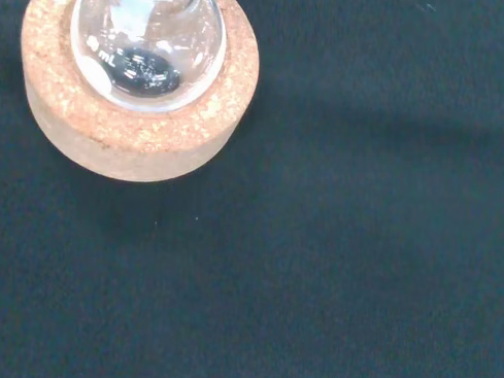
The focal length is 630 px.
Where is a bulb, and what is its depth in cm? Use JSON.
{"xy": [146, 24], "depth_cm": 19.1}
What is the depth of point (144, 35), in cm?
19.5
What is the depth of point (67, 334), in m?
0.200
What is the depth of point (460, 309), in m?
0.246
